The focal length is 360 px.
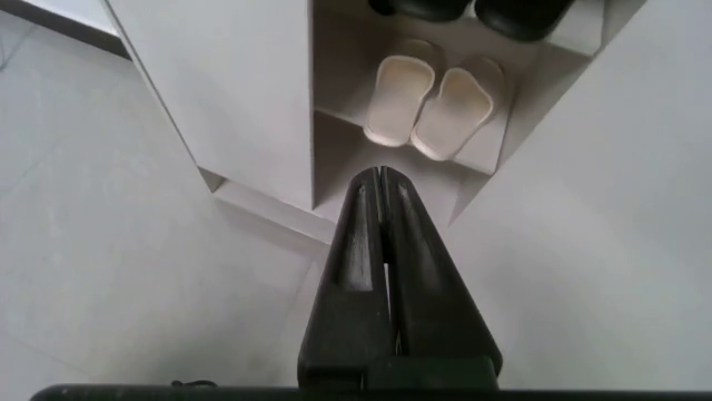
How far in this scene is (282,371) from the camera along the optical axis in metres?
0.672

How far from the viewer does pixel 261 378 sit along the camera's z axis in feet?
2.196

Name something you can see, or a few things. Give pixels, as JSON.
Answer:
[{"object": "floor", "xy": [122, 245]}]

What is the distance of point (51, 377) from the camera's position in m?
0.660

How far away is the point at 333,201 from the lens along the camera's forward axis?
71.3 cm
